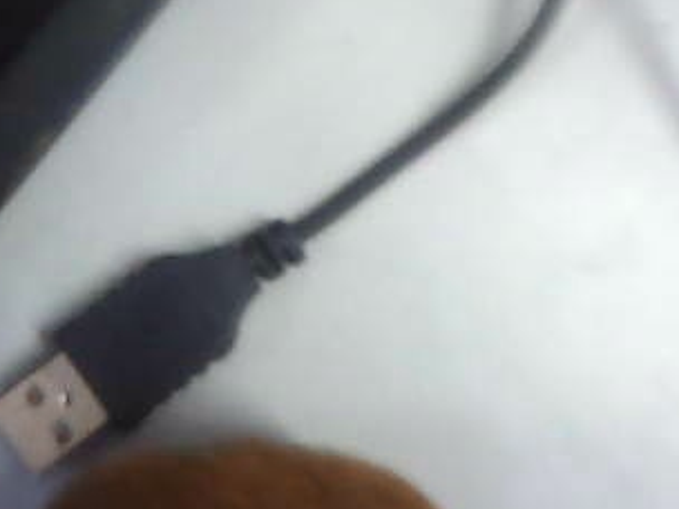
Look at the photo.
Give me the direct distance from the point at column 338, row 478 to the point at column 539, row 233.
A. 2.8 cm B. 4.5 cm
B
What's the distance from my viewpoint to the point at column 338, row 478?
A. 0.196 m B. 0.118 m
B
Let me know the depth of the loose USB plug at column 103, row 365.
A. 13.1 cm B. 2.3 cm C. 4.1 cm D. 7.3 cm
A
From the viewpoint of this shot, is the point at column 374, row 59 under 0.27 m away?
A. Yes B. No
A
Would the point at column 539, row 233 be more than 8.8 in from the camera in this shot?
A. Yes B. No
B
